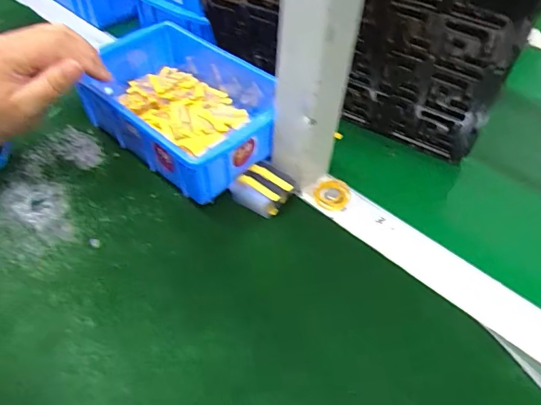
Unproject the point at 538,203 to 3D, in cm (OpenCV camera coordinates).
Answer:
(28.6, 0.1, 48.3)

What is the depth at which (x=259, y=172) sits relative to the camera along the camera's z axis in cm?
41.6

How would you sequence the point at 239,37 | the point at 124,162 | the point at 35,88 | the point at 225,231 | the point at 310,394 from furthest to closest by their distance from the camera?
the point at 239,37 > the point at 124,162 > the point at 225,231 > the point at 35,88 > the point at 310,394

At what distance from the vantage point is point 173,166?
0.397 m

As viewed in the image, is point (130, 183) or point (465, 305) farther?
point (130, 183)

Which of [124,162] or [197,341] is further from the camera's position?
[124,162]

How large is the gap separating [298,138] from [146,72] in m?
0.223

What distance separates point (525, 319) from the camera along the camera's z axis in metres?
0.352

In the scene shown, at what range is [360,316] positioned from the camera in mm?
342

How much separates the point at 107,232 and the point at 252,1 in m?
0.249

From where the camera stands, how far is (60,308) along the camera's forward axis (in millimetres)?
337

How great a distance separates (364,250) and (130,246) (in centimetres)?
19.6

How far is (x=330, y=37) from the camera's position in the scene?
1.007ft

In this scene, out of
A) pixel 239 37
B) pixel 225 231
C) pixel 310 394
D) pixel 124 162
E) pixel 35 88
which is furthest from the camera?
pixel 239 37

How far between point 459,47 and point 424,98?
0.071 meters

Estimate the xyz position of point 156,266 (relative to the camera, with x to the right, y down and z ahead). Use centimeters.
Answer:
(-9.2, 5.2, 36.4)

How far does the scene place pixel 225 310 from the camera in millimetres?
342

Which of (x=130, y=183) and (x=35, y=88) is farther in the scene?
(x=130, y=183)

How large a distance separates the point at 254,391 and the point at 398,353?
105 mm

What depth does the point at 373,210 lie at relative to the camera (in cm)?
41.4

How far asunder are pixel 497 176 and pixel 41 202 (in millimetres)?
452

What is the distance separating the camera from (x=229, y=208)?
0.411 meters

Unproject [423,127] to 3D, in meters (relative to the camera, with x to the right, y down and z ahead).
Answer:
(0.153, -0.075, 0.452)
